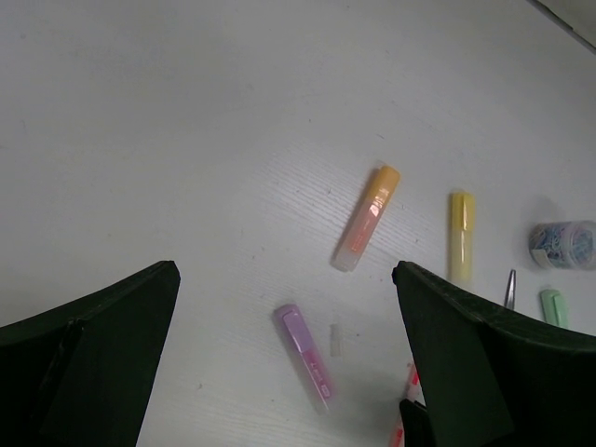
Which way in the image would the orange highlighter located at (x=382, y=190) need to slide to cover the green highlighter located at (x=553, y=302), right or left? right
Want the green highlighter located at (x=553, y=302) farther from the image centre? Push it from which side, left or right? left
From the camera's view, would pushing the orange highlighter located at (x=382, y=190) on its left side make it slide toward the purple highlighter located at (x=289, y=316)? no
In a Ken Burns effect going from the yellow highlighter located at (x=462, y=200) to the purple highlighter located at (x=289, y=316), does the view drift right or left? left
